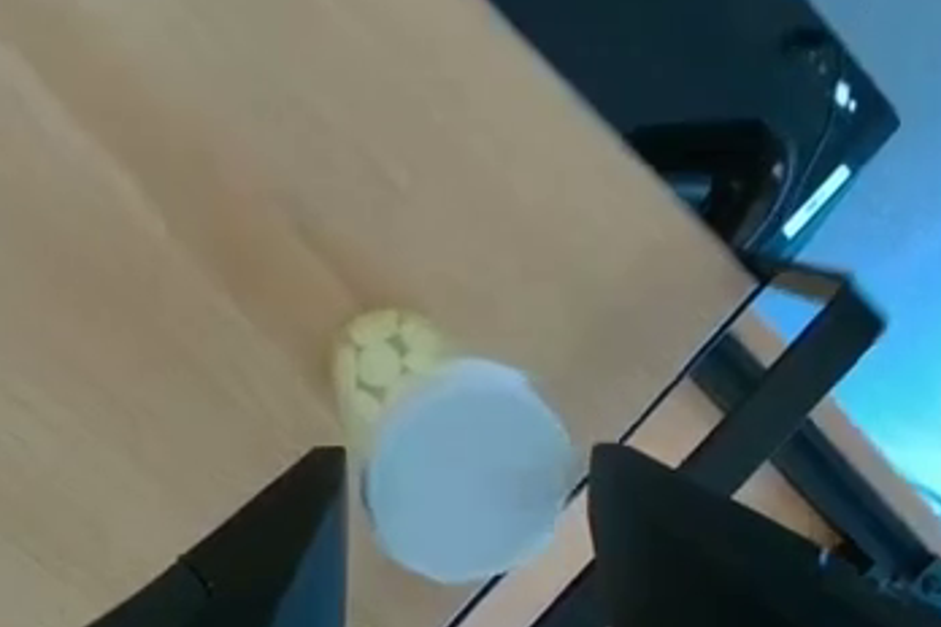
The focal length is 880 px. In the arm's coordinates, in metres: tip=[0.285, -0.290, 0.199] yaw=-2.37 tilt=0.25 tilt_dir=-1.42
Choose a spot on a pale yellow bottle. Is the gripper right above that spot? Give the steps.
Pale yellow bottle: pixel (436, 447)
Going straight down, the gripper lands at: (459, 496)
Error right in the image ≈ -0.006 m
Error up in the image ≈ 0.008 m
Image right, in the arm's axes = (cos(yaw), sin(yaw)) = (cos(-2.37), sin(-2.37)) = (-0.717, -0.697)
Image up, in the arm's axes = (-sin(yaw), cos(yaw)) = (0.697, -0.717)
Move = error right × image right + error up × image up = -0.006 × (-0.717, -0.697) + 0.008 × (0.697, -0.717) = (0.010, -0.002) m
New position = tip + move = (0.285, -0.290) + (0.010, -0.002) = (0.295, -0.292) m
Length of the move = √(0.010² + (-0.002)²) = 0.010 m
Lined up (within 0.02 m)? 0.010 < 0.02, so yes
